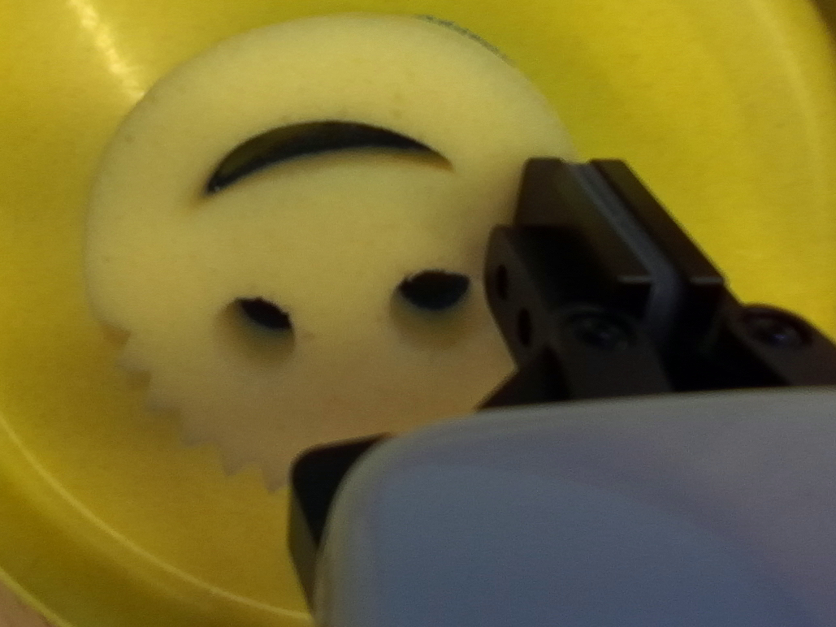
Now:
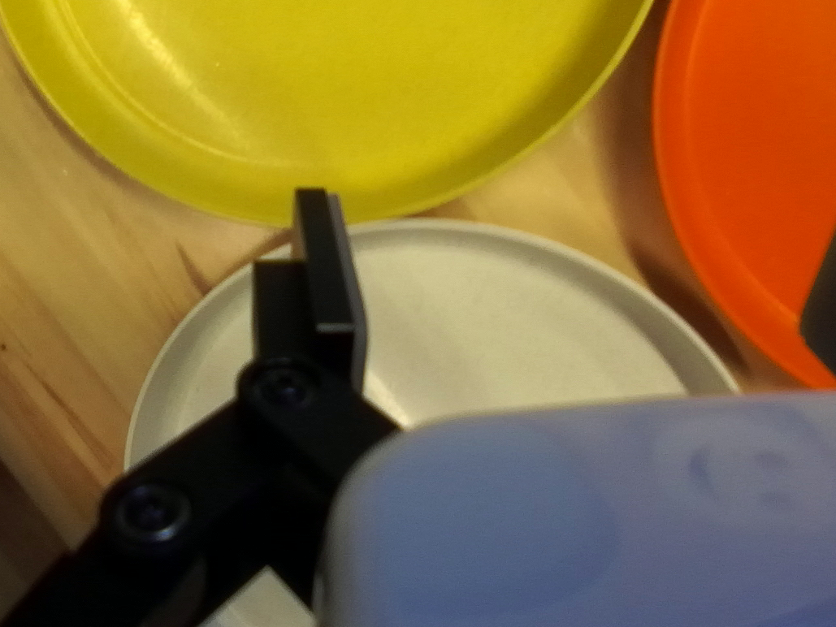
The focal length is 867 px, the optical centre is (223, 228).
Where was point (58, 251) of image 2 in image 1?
out of view
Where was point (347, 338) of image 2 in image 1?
on the gripper
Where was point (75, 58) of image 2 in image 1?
out of view
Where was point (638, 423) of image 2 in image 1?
on the gripper
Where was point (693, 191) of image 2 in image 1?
out of view
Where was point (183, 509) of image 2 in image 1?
on the gripper
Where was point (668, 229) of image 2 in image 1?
out of view
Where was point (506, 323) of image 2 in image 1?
out of view
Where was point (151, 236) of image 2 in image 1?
out of view
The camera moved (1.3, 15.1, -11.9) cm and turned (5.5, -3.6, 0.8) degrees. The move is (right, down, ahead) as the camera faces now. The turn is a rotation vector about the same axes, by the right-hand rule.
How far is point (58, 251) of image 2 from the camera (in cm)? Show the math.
Same point in image 1: out of view, so can't triangulate
Depth ≈ 38.3 cm
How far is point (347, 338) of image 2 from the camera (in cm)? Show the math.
Same point in image 1: it moves with the camera, so can't triangulate
Depth ≈ 10.9 cm
